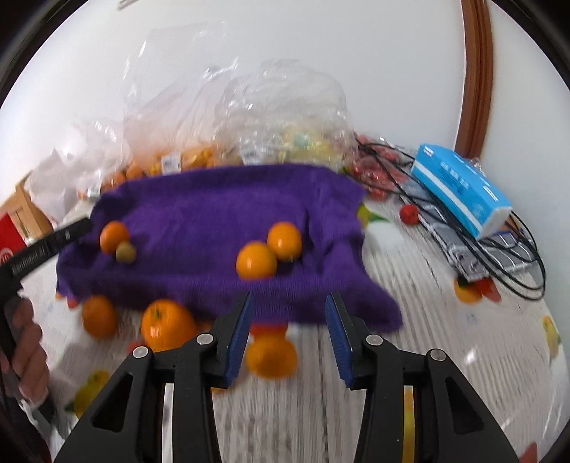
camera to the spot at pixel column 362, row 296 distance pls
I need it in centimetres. The range from the camera to the spot at pixel column 362, row 296 is 14.8 centimetres.
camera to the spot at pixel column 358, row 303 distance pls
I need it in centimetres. The range from the camera to the spot at pixel column 358, row 303 is 15.0 centimetres.
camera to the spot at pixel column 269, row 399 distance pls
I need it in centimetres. The range from the camera to the spot at pixel column 269, row 399 is 11.9 centimetres.
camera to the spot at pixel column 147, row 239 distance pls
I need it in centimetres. The range from the camera to the spot at pixel column 147, row 239 is 23.4 centimetres.
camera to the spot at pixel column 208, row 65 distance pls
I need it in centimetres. The range from the camera to the spot at pixel column 208, row 65 is 29.5 centimetres.
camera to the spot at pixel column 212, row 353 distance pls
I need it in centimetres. The range from the camera to the spot at pixel column 212, row 353 is 7.1 centimetres.
